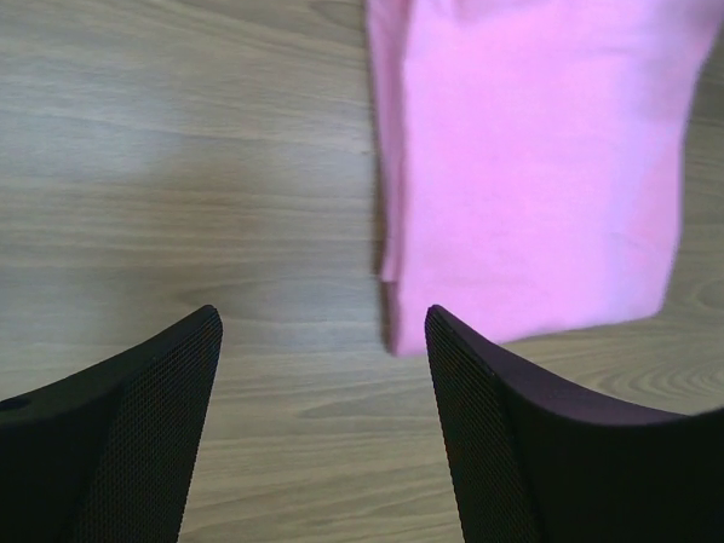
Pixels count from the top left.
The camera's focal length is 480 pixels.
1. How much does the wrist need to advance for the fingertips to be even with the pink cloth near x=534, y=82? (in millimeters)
163 millimeters forward.
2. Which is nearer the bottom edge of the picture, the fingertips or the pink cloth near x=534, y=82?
The fingertips are closer to the bottom edge than the pink cloth near x=534, y=82.
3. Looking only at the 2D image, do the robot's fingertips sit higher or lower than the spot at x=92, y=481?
In the 2D image, the robot's fingertips appear higher than the spot at x=92, y=481.
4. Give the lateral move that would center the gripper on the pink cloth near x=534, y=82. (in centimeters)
Close to 11.6 centimeters right.
